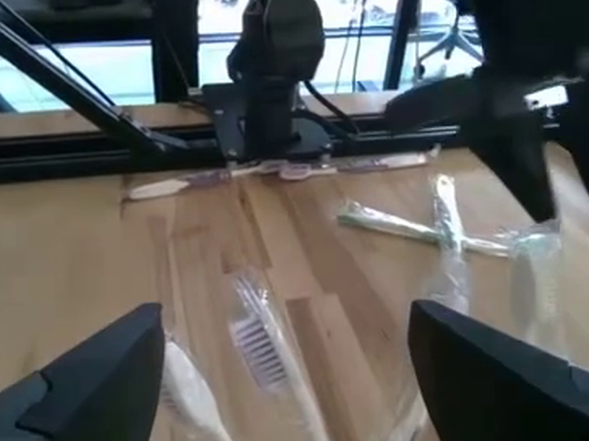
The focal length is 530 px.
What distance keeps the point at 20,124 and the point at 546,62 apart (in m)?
0.577

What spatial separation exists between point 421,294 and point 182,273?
0.199m

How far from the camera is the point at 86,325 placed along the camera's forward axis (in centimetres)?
38.3

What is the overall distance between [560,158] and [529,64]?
1.357 ft

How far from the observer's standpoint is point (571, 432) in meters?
0.064

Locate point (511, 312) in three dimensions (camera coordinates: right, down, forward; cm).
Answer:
(16.9, 7.2, 42.8)

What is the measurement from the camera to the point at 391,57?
2.664 metres

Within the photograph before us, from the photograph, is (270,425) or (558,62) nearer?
(558,62)

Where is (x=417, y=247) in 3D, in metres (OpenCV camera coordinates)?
(0.111, 0.025, 0.491)

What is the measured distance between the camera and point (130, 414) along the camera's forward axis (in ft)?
0.259

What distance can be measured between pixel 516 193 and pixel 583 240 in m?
0.257

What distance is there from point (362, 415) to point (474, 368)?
0.916ft

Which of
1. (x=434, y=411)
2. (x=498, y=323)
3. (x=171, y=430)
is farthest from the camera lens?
(x=498, y=323)

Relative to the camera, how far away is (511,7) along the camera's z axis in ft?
0.947

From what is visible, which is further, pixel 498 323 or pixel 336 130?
pixel 336 130

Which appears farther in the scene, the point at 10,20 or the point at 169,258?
the point at 10,20

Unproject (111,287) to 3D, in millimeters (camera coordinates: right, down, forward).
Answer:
(-151, 55, 419)

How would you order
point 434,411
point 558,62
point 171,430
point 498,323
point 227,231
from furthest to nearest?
point 227,231
point 498,323
point 171,430
point 558,62
point 434,411

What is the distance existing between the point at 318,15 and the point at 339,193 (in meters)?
0.178

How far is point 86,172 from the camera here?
1.808 feet

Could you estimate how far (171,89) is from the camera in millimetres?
999

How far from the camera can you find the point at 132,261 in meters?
0.447

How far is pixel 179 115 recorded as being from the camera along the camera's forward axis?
662mm
